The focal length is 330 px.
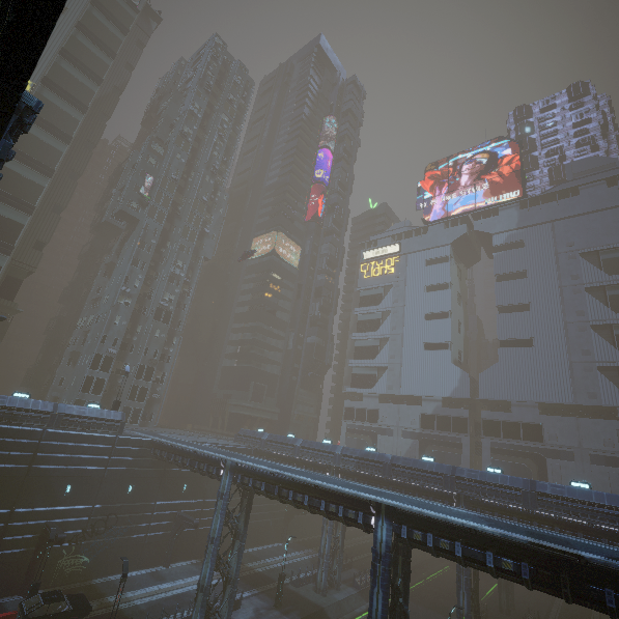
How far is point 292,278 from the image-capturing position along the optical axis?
78476 mm

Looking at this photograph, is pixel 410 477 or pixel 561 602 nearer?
pixel 410 477

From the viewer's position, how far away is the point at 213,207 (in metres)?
63.4

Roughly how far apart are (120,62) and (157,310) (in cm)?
4350

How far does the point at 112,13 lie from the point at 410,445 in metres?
86.7

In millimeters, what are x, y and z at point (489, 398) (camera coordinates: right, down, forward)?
(28394, 14042, 52196)

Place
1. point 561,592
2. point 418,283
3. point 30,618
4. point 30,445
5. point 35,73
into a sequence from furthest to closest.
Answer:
1. point 418,283
2. point 35,73
3. point 30,445
4. point 30,618
5. point 561,592

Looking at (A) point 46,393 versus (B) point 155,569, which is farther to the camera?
(A) point 46,393

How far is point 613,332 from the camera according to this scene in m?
46.6

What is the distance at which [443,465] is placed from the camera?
30.8 meters

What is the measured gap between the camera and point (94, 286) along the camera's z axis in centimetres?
5433

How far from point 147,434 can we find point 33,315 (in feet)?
207

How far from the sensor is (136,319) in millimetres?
50151

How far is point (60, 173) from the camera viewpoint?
4798 centimetres

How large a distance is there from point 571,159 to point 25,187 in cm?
10800

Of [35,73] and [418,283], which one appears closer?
[35,73]

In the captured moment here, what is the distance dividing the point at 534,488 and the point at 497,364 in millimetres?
30905

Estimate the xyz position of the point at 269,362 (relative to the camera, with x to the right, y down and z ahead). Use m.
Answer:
(-8.45, 11.11, 69.63)

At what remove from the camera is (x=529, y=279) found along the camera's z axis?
5528cm

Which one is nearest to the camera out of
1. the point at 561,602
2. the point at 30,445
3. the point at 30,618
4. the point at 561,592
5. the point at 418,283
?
the point at 561,592

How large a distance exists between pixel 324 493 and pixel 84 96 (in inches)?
2434

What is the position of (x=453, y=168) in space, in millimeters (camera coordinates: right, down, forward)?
(31707, -30975, 72743)

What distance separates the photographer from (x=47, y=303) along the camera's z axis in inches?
3152
